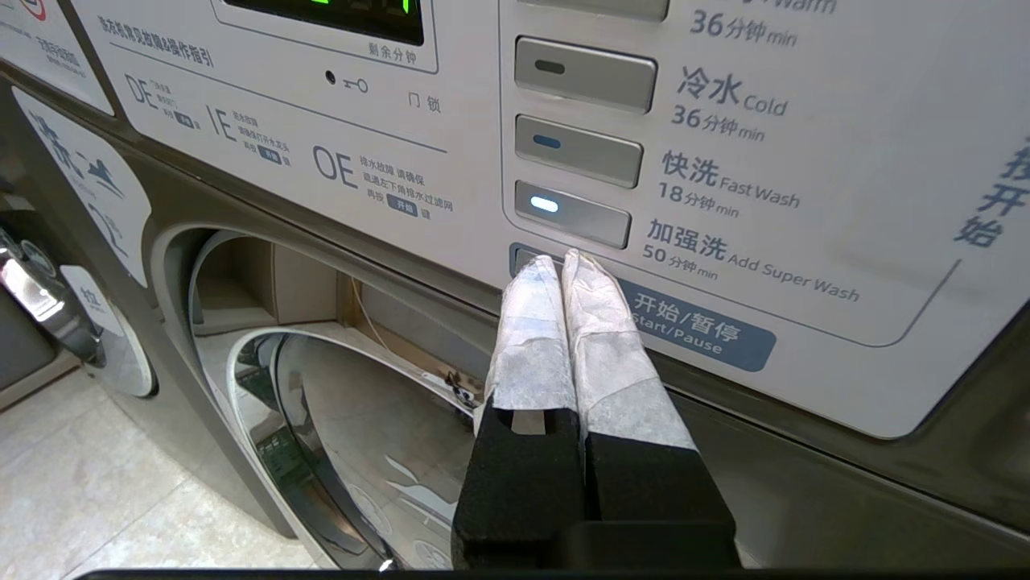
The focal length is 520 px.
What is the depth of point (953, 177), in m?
0.080
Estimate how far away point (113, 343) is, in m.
0.661
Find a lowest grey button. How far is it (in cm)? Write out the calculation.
Pixel: (574, 214)
Endpoints: (515, 196), (628, 231)
Size in pixels = √((628 − 515)² + (231 − 196)²) = 118 px
Actual size ≈ 2.9 cm
Depth = focal length × actual size / size in pixels = 520 × 2.9 / 118 = 12.8 cm
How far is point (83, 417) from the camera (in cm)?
117.4
